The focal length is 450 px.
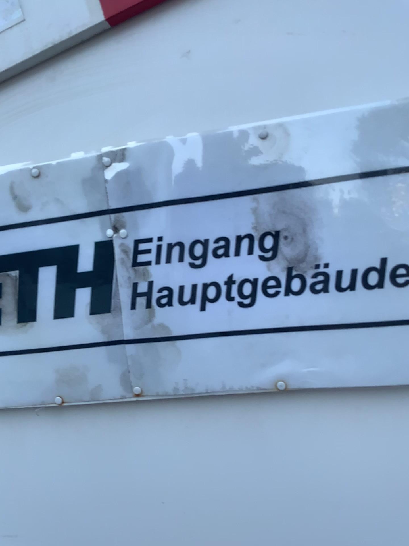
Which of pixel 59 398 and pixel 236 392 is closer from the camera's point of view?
pixel 236 392

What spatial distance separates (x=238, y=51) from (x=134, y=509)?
0.59 metres

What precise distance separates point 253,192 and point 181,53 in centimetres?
22

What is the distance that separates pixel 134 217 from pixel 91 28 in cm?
26

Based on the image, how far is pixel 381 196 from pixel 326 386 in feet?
0.72

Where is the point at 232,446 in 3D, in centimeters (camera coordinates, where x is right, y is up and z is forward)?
(4, -22, 56)

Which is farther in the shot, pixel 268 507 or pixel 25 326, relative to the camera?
pixel 25 326

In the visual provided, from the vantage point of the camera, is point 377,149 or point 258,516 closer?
point 377,149

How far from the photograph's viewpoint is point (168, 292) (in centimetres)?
54

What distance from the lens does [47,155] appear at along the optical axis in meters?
0.62

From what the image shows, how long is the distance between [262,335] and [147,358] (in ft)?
0.46

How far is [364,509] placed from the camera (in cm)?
52

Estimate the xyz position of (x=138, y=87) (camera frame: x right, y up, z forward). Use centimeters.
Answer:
(-8, 23, 59)

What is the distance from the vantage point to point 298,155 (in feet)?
1.64

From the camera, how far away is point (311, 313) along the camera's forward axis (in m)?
0.51

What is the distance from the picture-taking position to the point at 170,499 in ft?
1.86

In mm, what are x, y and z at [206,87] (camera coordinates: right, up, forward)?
(4, 227, 572)

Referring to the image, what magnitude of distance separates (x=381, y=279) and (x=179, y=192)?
0.25 metres

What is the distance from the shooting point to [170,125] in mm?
581

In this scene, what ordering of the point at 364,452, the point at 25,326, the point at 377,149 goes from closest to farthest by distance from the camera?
1. the point at 377,149
2. the point at 364,452
3. the point at 25,326

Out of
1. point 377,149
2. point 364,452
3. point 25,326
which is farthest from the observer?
point 25,326

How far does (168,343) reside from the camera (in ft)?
1.77

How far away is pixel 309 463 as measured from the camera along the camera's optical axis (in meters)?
0.54
